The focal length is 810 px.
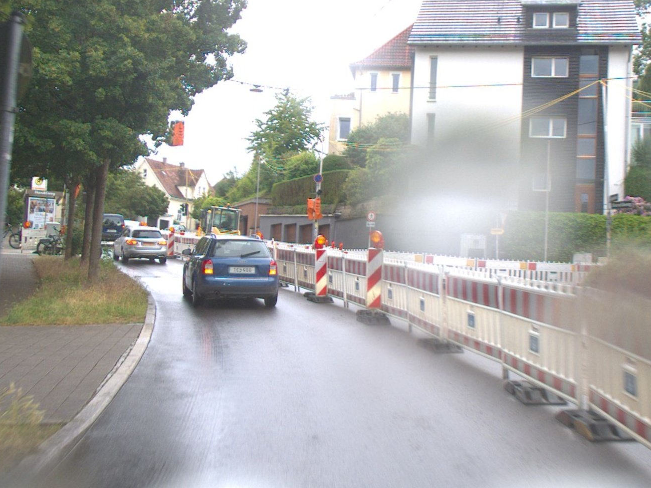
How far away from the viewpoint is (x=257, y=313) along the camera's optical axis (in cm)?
1566

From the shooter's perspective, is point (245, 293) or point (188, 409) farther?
point (245, 293)

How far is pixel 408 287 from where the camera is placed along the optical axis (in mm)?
13187

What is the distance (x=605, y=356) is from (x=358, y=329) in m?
6.92

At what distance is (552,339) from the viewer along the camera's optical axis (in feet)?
24.4

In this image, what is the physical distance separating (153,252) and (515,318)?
85.3 ft

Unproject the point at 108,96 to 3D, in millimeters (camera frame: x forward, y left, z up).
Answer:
(16103, 4233, 2759)

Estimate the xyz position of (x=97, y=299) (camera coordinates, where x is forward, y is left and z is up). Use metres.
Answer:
(15.12, 4.18, -0.97)

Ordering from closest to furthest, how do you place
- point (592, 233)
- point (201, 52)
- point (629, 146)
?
point (201, 52), point (592, 233), point (629, 146)

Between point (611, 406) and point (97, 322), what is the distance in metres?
9.25

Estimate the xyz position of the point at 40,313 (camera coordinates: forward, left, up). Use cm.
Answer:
(1430, 491, -114)

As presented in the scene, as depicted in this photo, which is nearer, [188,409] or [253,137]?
[188,409]

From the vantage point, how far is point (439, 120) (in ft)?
128

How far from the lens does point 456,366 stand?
954 cm

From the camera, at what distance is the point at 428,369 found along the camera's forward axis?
9244 mm

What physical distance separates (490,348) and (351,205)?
3028 cm

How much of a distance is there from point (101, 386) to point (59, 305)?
7212 millimetres

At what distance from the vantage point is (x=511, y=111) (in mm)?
38243

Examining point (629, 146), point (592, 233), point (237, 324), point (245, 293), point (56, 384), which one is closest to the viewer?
point (56, 384)

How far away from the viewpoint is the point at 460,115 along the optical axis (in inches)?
1529

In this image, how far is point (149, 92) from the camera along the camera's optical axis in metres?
16.3

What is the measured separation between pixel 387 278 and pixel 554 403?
7301mm

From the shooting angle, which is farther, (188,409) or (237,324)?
(237,324)
